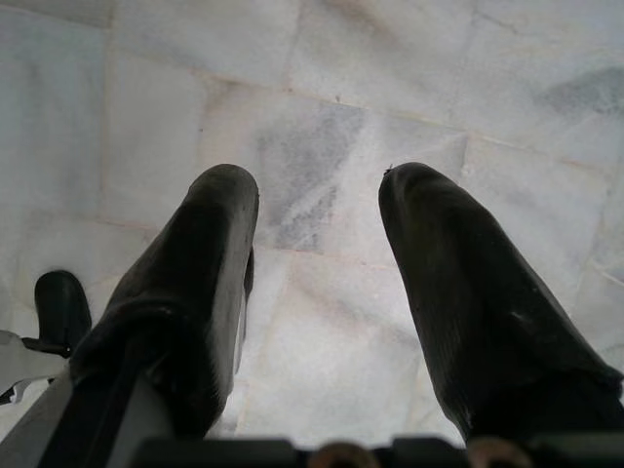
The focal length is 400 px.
Are the camera and the point at 214,104 separated by more than 40 inches? Write 1 for yes and 0 for no. 0
How far off is the point at 591,209 from the point at 88,166, in inches? Digits only. 33.8
what is distance of the point at 507,31 to the camera
Report lengths in inches. Digits only. 26.1
Tell me how far into the scene the point at 317,344 sits, measured from the camera. Report lengths in inches. Digits only. 26.1
How far back from the lens is the point at 83,163, in inches? Digits only. 24.0
